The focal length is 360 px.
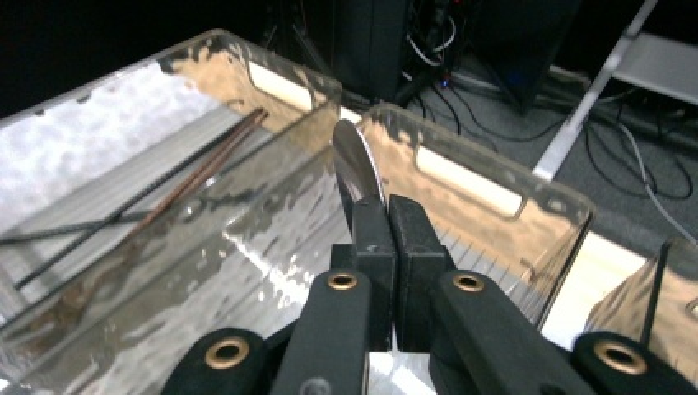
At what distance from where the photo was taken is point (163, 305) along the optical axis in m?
0.182

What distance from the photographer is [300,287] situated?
0.807 ft

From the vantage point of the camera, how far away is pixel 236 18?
1179mm

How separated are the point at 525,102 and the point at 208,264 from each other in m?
1.345

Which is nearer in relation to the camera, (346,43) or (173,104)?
(173,104)

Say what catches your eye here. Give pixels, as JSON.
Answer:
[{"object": "spoon", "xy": [358, 162]}]

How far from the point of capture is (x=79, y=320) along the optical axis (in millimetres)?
180

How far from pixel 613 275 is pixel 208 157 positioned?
343mm

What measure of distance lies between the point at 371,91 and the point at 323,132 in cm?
118.8

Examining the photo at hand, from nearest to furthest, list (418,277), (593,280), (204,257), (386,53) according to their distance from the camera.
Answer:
(418,277)
(204,257)
(593,280)
(386,53)

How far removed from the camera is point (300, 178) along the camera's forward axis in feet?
0.732

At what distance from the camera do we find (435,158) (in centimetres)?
26.2

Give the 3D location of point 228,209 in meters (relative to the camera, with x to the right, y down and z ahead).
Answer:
(-0.078, 0.008, 0.230)

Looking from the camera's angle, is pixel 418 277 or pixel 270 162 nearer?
pixel 418 277

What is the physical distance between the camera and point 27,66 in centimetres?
82.0

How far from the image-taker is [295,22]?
129.0cm

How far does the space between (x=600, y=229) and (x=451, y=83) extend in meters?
0.860

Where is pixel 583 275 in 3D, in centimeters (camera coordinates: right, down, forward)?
(17.5, 5.8, 26.4)
